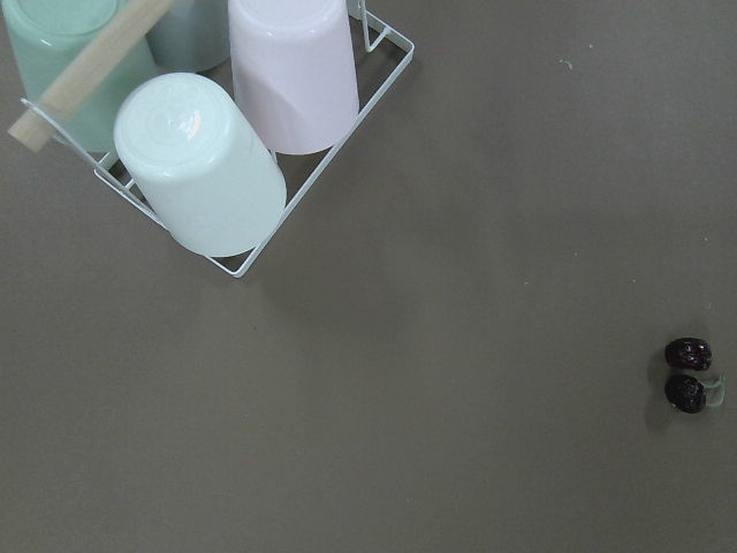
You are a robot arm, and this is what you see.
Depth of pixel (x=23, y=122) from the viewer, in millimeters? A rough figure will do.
That's 222 millimetres.
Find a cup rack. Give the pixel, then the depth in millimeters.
(x=320, y=167), 405 millimetres
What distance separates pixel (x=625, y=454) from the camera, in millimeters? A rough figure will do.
386 millimetres.
